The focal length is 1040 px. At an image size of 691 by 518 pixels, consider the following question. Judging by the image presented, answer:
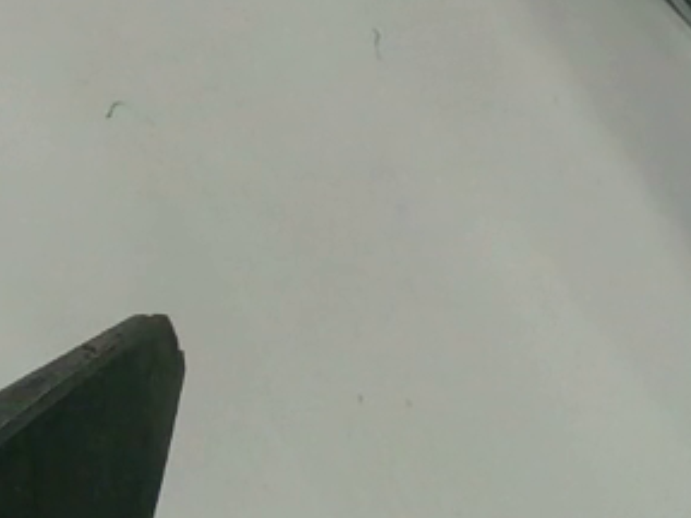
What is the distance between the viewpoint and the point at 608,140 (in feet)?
1.719

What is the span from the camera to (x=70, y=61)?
385 millimetres

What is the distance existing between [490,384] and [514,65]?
17.7cm

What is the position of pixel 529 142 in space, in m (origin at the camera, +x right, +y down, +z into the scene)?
(0.089, -0.056, 0.493)

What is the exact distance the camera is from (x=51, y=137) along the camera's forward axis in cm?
36.7

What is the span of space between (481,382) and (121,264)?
0.482 feet

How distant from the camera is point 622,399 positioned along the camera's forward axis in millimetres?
449

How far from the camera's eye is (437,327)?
1.364ft

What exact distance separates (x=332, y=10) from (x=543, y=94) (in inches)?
4.76

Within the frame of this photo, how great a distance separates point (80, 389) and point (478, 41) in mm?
419

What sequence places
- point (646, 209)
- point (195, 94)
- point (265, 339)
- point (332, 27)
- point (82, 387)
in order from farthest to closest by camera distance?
point (646, 209), point (332, 27), point (195, 94), point (265, 339), point (82, 387)

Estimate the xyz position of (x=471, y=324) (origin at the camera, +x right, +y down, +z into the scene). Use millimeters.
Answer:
(53, 27, 425)

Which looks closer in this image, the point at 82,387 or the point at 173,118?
the point at 82,387

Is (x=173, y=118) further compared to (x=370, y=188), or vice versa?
(x=370, y=188)

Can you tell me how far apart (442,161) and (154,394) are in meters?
0.328

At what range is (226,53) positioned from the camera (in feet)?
1.387

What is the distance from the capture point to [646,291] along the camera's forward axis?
1.607 feet

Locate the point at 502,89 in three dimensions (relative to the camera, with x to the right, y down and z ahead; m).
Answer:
(0.078, -0.083, 0.500)

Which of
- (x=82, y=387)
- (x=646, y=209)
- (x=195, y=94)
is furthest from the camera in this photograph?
(x=646, y=209)

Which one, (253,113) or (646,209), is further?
(646,209)

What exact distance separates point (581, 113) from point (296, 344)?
224mm

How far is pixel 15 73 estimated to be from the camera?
1.221 ft

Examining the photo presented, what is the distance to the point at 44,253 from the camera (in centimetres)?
34.9
